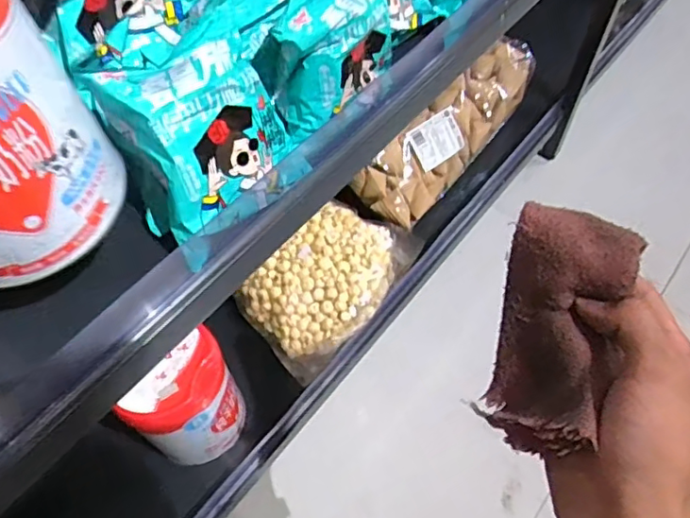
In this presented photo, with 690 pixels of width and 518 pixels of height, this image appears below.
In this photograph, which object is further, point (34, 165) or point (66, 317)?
point (66, 317)

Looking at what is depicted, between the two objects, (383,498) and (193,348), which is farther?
(383,498)

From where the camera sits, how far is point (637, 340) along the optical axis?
0.902 ft

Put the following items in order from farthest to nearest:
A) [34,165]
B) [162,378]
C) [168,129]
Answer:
[162,378]
[168,129]
[34,165]

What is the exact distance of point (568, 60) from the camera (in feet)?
3.374

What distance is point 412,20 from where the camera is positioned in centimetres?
51.0

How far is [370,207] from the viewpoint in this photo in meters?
0.917

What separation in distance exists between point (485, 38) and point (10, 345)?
50.7 centimetres

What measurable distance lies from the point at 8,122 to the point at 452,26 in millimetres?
399

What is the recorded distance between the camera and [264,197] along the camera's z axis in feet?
1.381

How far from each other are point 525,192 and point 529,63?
30.5 centimetres

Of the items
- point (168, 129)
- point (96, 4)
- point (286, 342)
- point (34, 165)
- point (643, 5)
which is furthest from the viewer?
point (643, 5)

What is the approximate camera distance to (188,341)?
64.0 cm

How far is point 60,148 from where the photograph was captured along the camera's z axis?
30.0 centimetres

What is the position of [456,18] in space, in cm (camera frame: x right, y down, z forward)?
(10.5, -22.6, 53.1)

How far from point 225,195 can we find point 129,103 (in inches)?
3.37

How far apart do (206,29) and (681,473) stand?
36.2 centimetres

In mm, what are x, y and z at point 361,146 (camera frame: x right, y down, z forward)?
(14, -98, 490)

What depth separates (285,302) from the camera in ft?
2.580

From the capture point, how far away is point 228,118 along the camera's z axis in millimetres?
385

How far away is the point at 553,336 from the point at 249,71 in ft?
0.854

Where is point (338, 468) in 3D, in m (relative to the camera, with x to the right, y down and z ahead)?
(-0.010, 0.320, 0.865)

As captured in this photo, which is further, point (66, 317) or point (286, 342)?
point (286, 342)
